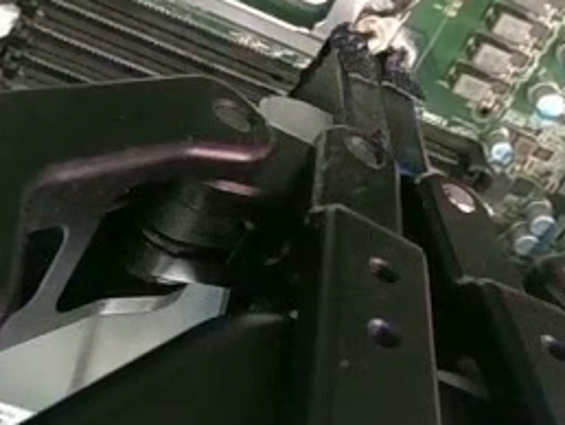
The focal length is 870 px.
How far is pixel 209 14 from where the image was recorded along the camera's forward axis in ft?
0.784

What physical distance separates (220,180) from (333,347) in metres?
0.035

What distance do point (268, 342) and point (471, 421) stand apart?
2.2cm

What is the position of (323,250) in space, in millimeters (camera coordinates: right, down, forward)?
(4, 4, 92)

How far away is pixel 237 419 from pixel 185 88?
0.158 feet

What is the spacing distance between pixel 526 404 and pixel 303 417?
0.084 ft

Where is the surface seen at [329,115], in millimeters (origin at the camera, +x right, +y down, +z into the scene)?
(8, -16, 138)

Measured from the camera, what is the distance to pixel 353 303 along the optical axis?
0.280ft

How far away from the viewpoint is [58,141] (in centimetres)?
8.9

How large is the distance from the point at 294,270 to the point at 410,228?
29 millimetres

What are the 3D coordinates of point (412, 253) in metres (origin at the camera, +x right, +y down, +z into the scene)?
(0.015, 0.004, 0.099)

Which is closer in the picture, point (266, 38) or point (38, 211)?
point (38, 211)

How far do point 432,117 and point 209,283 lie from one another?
0.160 m

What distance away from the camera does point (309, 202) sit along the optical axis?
0.351ft

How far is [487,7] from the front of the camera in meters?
0.236

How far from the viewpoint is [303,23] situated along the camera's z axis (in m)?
0.235

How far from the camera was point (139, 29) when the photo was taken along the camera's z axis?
0.793ft

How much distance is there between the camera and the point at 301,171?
119 millimetres

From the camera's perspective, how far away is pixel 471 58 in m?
0.240

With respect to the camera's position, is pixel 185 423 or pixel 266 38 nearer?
pixel 185 423
